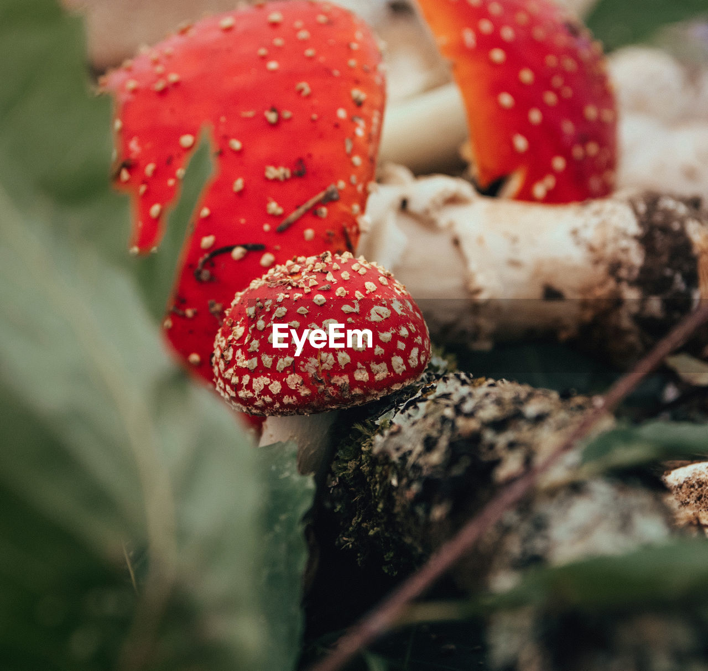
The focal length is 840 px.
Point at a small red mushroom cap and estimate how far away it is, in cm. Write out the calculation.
Position in the image: (318, 360)
Edge pixels: (214, 362), (422, 316)
Size in the image = √((422 - 214)² + (362 - 316)²) = 213 px
True size ≈ 4.6 cm
Distance = focal length × true size / size in the image = 840 × 4.6 / 213 = 18.1 cm
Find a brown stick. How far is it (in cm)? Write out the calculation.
Position in the image: (308, 204)
Edge pixels: (275, 229), (336, 187)
Size in the image = √((336 - 275)² + (229 - 187)²) = 74 px
True size ≈ 1.9 cm
Distance = focal length × true size / size in the image = 840 × 1.9 / 74 = 21.6 cm
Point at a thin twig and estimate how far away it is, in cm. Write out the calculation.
Position in the image: (224, 250)
Edge pixels: (194, 271), (259, 243)
Size in the image = √((259 - 194)² + (271 - 243)²) = 71 px
True size ≈ 1.8 cm
Distance = focal length × true size / size in the image = 840 × 1.8 / 71 = 21.3 cm
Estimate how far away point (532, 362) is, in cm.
25.9
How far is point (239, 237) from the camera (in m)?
0.21
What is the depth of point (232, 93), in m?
0.22
